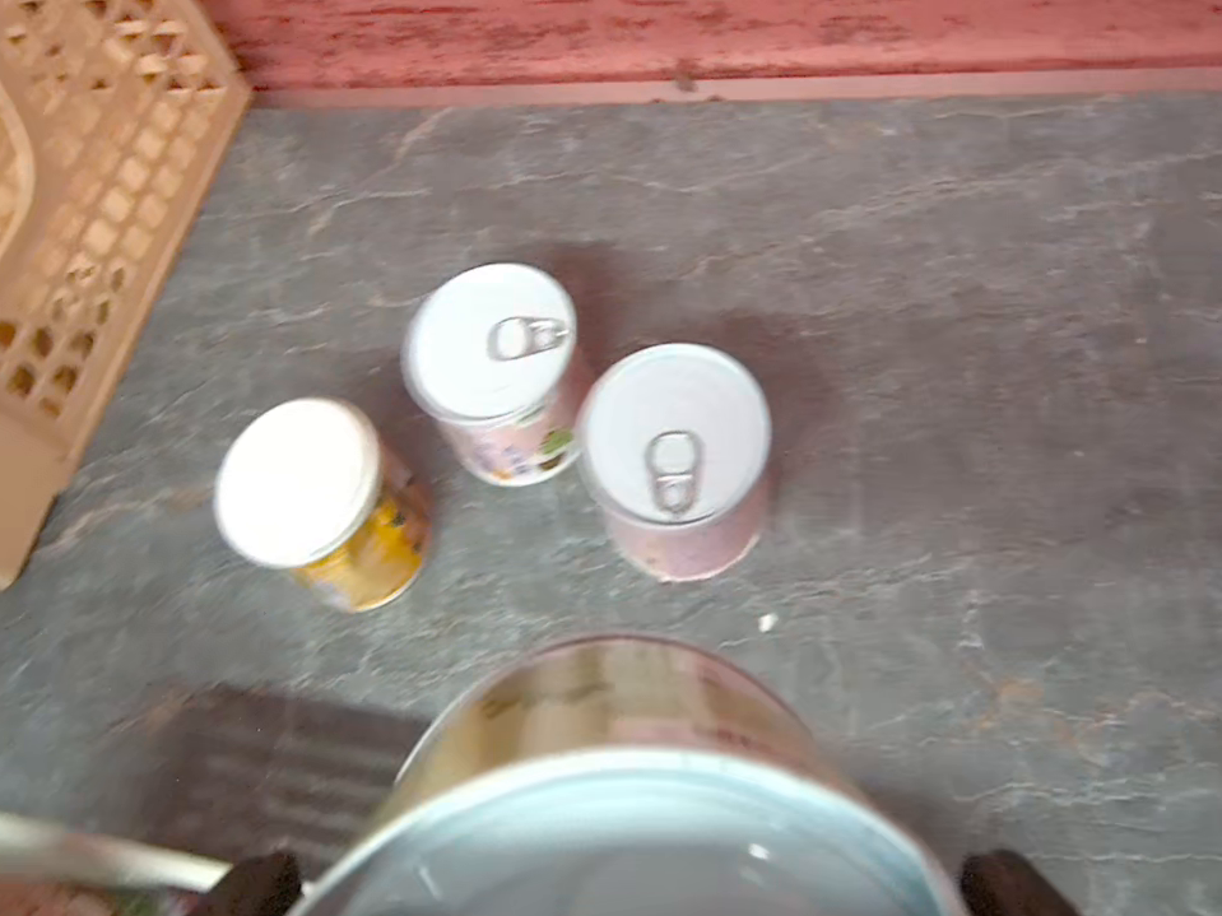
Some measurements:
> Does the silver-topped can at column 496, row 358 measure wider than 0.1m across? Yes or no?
no
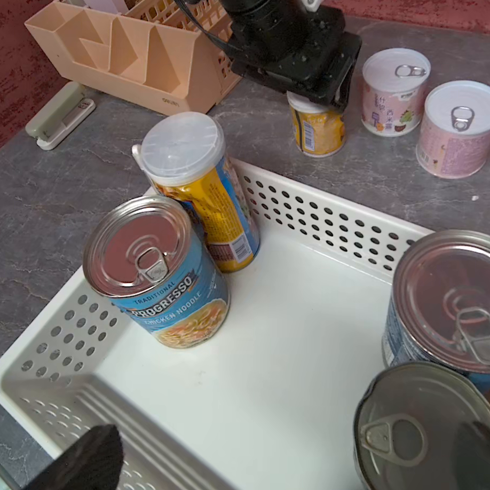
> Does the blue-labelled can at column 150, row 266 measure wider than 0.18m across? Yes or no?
no
